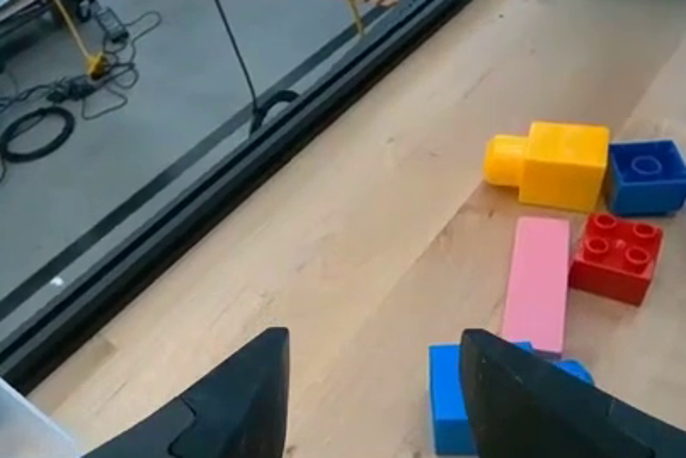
Trimming the picture strip by strip from its bottom, does the blue square block near <649, 183> survive longer than the pink bar?
=> yes
If the picture were reflected across its vertical centre line, is the pink bar then to the left or right of the blue square block near <649, 183>?
=> right
To slide the pink bar horizontally in the image until it touches the blue square block near <649, 183>, which way does the pink bar move, left or right?
=> right
Would cropping away the right half of the photo leave the small red block near <618, 246> in it?
=> no
Pushing the small red block near <618, 246> from its right side in the image, would it travel toward the edge or the middle of the photo?
=> the middle
